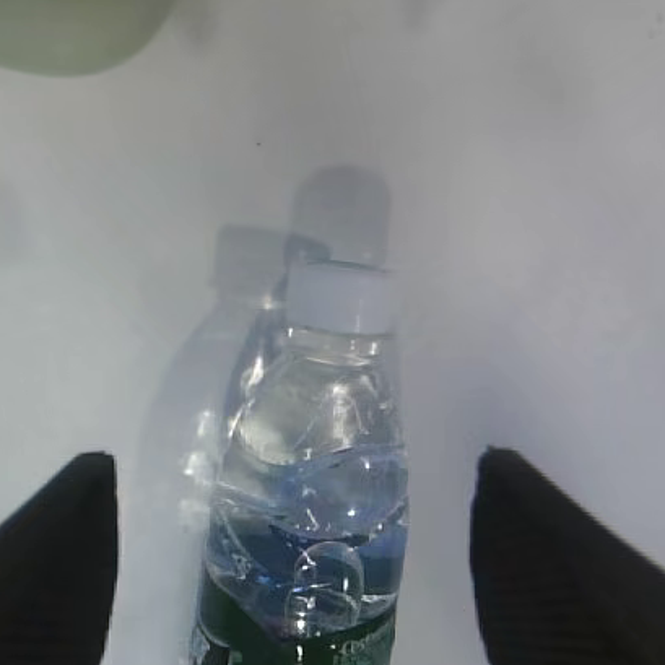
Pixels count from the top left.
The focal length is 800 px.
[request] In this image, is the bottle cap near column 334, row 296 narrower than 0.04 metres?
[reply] Yes
